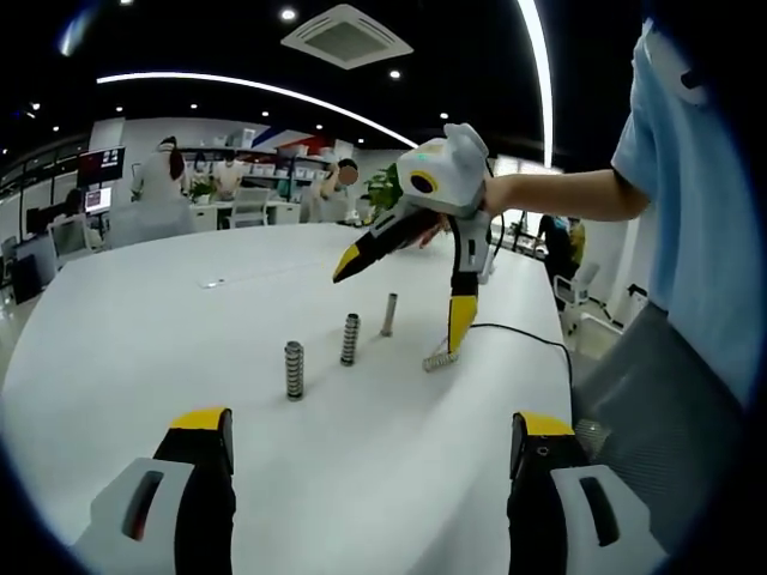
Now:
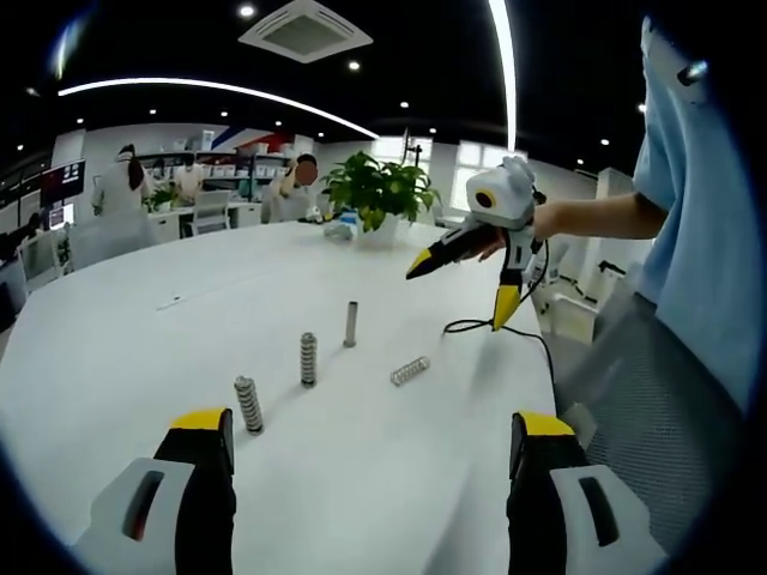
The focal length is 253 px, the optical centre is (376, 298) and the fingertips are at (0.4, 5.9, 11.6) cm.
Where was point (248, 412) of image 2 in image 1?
[292, 377]
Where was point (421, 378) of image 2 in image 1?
[450, 368]
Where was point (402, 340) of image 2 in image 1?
[435, 335]
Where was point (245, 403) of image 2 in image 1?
[291, 367]
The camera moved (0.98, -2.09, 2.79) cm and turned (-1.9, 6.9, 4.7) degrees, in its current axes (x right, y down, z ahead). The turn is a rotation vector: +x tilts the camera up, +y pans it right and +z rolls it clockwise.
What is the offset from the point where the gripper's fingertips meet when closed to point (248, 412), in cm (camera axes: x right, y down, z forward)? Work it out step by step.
Match in image 1: (292, 377)
Lens distortion: too large to triangulate
Depth by eye ~ 16.2 cm
Right of the camera ~ -9.8 cm
Down from the camera ~ 8.8 cm
From the fingertips = (right, down, depth) - fingertips = (-9.8, 8.8, 16.2) - (0.4, 5.9, 11.6) = (-10.2, 2.9, 4.6) cm
Is that point where the fingertips would close? no
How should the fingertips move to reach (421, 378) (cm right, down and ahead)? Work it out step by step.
Match in image 1: (450, 368)
Lens distortion: small
Without the rotation = (450, 368) rotated by (1.9, -6.9, -4.7) degrees = (422, 352)
Parallax in y = 352 - 378 = -26 px
Pixels from centre = 352 - 298 = 54 px
Depth = (focal length * move down - pixels from centre * move ahead) / parallax = (253 * (-2.09) - 54 * 2.79) / (-26) = (-528.77 - 150.66) / (-26) = -679.43 / (-26) = 26.1 cm
Right of the camera ~ 4.8 cm
Down from the camera ~ 8.7 cm
From the fingertips = (right, down, depth) - fingertips = (4.8, 8.7, 26.1) - (0.4, 5.9, 11.6) = (4.4, 2.8, 14.5) cm
Is that point where the fingertips would close? no
